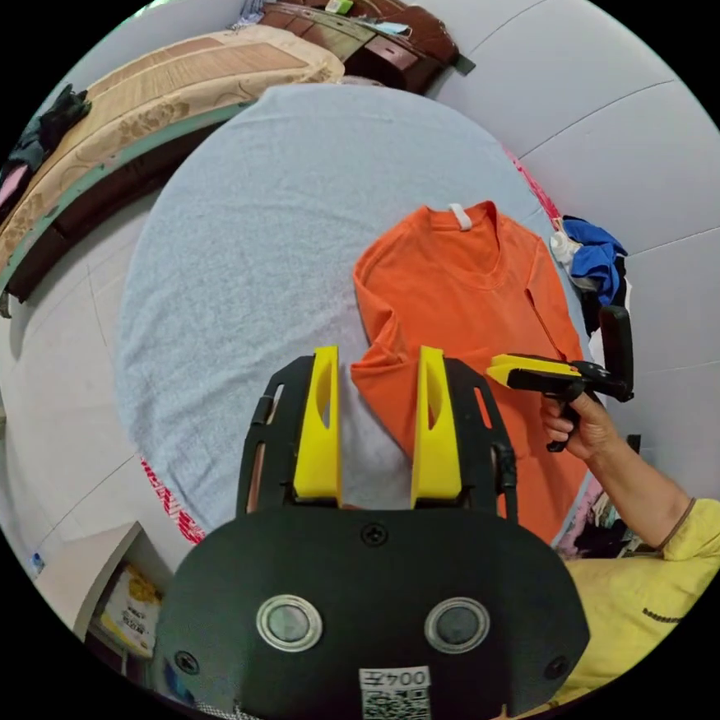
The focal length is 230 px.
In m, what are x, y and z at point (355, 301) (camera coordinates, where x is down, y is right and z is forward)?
(-0.061, -0.006, 0.238)

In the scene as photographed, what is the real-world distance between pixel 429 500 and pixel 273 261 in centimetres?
23.0

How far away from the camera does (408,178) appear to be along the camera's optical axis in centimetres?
29.3

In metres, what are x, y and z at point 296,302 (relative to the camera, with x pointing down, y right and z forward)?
(-0.055, -0.061, 0.216)

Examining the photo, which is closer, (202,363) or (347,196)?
(202,363)

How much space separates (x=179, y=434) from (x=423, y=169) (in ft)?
1.629

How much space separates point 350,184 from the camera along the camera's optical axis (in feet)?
0.829

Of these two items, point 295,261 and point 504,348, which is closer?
point 295,261

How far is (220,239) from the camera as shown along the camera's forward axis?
0.626 ft

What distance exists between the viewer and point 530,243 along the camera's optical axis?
41.8cm

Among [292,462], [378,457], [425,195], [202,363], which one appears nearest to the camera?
[292,462]

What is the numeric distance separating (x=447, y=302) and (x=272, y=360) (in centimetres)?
22.0

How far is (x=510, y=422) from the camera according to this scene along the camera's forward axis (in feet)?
1.025

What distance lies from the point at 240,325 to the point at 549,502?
2.239ft

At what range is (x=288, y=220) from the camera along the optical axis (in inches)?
8.60

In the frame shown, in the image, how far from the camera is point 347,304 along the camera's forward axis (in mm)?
235

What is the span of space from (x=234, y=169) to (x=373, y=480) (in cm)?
38.9

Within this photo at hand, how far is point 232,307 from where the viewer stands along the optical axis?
0.631ft

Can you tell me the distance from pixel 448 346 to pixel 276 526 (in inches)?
10.55

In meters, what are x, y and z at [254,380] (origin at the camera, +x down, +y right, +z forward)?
(0.018, -0.093, 0.195)

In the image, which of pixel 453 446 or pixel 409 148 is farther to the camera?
pixel 409 148

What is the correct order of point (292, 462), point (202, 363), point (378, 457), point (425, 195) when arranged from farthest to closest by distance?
point (425, 195)
point (378, 457)
point (202, 363)
point (292, 462)

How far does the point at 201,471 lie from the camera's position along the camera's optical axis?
0.166m
